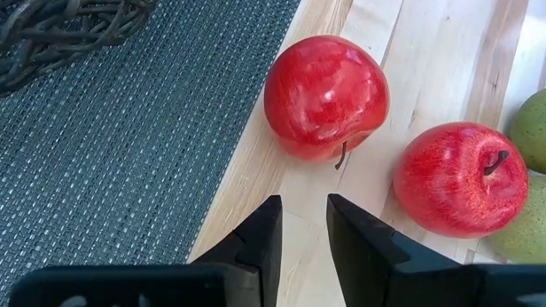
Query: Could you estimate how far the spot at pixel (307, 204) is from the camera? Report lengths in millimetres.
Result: 222 millimetres
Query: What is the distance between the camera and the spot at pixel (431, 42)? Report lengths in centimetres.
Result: 26.8 centimetres
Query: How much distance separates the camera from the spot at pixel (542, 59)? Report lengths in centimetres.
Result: 29.6 centimetres
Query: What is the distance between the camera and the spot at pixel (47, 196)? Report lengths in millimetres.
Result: 185 millimetres
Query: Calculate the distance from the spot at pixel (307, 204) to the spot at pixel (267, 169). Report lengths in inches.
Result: 1.6 inches
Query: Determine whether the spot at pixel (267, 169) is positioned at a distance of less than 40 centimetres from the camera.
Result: yes
